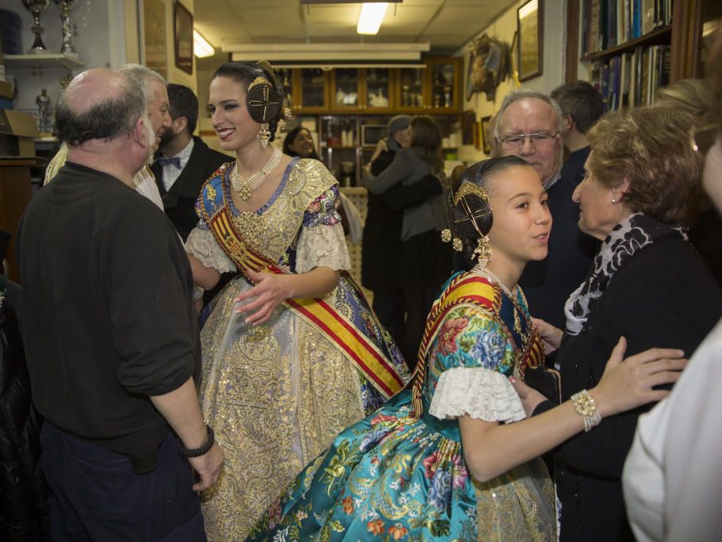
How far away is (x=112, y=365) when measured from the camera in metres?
1.33

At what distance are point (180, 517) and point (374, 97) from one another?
810 centimetres

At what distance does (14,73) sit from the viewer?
12.2ft

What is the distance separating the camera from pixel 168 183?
2.72 meters

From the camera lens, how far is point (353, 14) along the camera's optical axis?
6652 mm

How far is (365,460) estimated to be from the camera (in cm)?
140

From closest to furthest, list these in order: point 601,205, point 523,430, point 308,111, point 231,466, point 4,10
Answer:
point 523,430
point 601,205
point 231,466
point 4,10
point 308,111

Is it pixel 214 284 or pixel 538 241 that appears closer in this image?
pixel 538 241

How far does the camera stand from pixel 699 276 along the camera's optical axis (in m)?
1.17

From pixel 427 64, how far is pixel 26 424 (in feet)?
26.4

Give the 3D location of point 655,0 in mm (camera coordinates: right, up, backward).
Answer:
(1329, 1220, -2783)

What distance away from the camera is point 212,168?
2671mm

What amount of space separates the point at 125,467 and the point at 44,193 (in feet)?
2.09

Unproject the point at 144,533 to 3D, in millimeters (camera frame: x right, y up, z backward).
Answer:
(-495, -600, -1409)

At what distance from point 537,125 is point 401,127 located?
225 cm

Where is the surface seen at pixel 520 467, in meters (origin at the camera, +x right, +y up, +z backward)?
(0.37, -0.46, -1.44)

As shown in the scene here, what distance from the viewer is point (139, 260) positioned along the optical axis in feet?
4.06

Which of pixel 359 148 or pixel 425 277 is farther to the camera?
pixel 359 148

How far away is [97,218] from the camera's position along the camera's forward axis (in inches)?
49.8

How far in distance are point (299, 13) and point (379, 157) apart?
10.3ft

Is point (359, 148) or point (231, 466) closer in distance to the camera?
point (231, 466)

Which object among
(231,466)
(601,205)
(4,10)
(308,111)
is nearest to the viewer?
(601,205)

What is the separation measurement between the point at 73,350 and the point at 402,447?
0.75 meters
